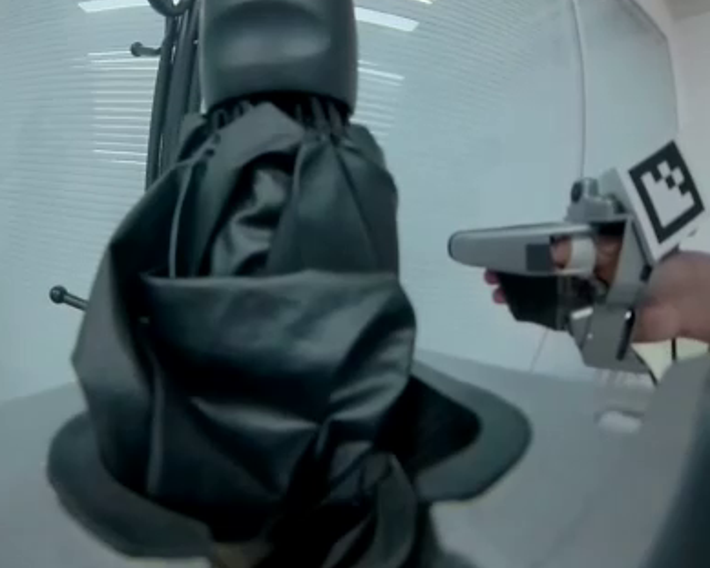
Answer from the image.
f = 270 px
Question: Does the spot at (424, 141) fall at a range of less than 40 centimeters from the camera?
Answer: No.

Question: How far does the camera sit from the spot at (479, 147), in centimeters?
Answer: 75.2 centimeters.

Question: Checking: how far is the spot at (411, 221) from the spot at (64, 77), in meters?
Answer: 1.062 meters.

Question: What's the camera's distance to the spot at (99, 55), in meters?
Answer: 0.343 meters.

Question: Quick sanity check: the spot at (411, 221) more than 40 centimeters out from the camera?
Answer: Yes.

